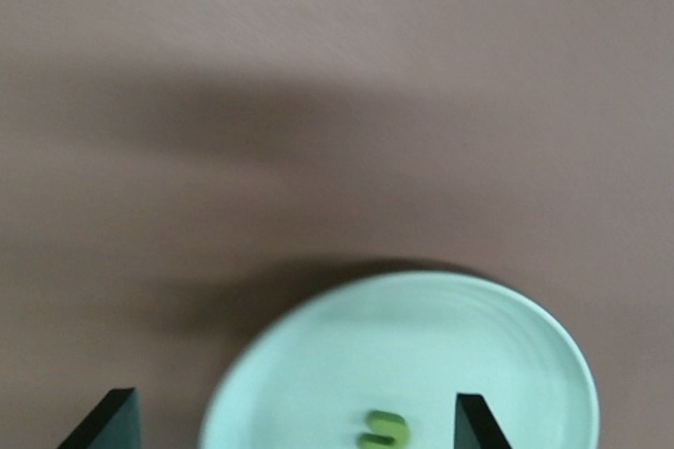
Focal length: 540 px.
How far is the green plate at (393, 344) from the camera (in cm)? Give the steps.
Actual size ≈ 18.7 cm
Opposite edges: (211, 405), (597, 405)
Size in the image = 597 − 211 = 386 px
Depth = focal length × actual size ÷ size in the image = 540 × 18.7 ÷ 386 = 26.2 cm
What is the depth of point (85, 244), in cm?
24.1
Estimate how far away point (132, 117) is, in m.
0.229
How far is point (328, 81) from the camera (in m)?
0.233
